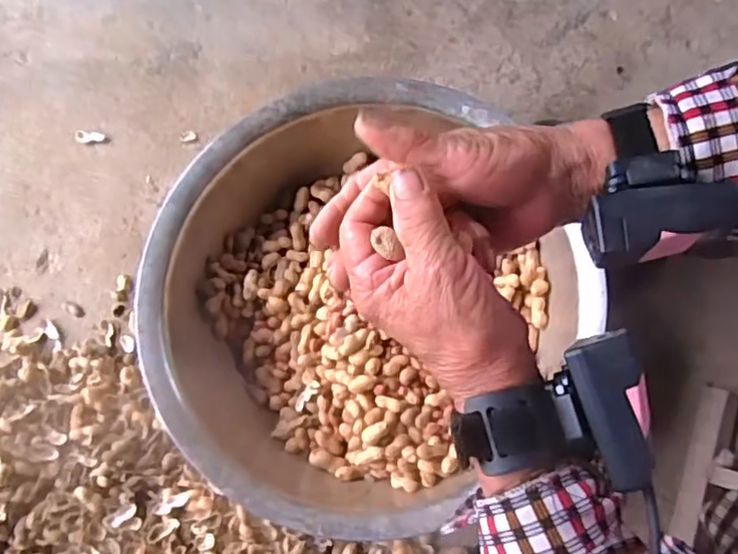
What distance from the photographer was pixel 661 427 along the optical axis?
693 mm

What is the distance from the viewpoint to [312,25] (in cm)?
85.3

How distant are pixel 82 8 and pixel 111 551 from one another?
70.3 centimetres

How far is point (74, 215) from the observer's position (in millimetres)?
812

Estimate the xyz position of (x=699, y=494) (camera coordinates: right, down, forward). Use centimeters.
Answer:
(34.2, 22.5, 64.0)

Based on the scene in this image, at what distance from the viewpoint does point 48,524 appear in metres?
0.662

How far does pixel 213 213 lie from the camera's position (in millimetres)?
692

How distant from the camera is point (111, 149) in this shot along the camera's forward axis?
82.8 centimetres

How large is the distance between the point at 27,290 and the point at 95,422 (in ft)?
0.658

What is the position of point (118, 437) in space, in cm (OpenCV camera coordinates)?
(-27.5, 17.7, 70.8)

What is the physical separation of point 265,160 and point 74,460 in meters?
0.378

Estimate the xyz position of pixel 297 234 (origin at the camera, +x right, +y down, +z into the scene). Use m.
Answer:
(-0.082, -0.049, 0.730)

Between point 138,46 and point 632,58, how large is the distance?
25.55 inches

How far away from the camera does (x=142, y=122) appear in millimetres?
836

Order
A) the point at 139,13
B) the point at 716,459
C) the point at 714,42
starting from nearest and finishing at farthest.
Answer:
1. the point at 716,459
2. the point at 714,42
3. the point at 139,13

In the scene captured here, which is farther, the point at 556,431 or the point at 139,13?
the point at 139,13

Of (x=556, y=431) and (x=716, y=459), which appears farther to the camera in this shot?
(x=716, y=459)

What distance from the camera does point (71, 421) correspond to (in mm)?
705

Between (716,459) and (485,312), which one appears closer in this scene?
(485,312)

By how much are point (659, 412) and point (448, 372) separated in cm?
51.7

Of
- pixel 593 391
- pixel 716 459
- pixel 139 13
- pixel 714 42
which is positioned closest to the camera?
pixel 593 391

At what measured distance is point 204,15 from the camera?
87.8 cm

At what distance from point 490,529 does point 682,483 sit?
478mm
